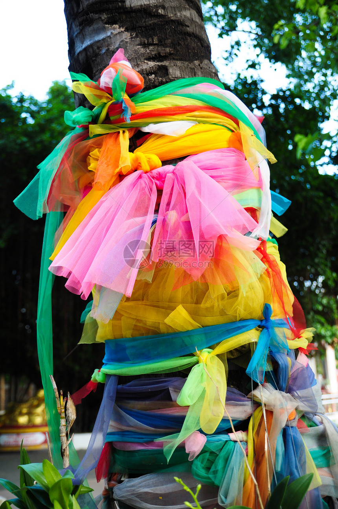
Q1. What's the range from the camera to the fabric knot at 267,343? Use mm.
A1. 1433 mm.

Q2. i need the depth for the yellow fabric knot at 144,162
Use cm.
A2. 146.7 cm.

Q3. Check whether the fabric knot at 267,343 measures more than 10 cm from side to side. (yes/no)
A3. No.

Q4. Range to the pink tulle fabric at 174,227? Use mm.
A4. 1372 mm.

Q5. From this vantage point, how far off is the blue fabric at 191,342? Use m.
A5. 1.399 m.

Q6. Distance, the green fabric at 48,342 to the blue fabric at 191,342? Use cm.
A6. 46.3 cm.

